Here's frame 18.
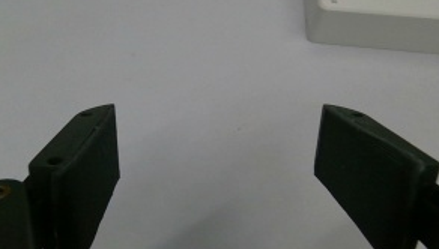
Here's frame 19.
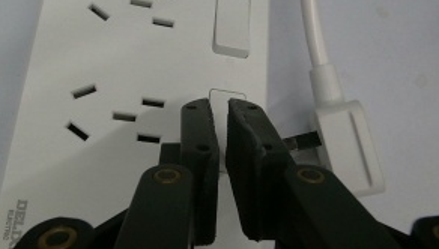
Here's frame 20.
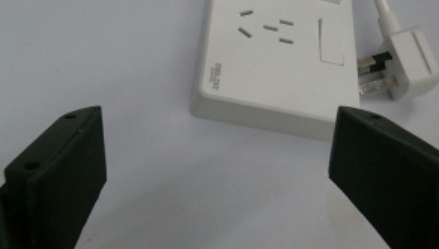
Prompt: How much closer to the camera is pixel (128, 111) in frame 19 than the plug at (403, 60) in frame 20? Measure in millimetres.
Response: 76 millimeters.

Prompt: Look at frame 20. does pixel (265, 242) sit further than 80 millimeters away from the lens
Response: Yes.

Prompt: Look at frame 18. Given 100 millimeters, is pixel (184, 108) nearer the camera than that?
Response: No.

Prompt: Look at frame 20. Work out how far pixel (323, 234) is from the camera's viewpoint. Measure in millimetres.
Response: About 169 millimeters.

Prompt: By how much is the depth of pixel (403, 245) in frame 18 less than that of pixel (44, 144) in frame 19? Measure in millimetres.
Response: 21 millimeters.

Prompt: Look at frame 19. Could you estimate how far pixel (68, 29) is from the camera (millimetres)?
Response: About 108 millimeters.

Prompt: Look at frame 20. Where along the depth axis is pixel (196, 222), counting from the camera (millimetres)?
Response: About 156 millimeters.

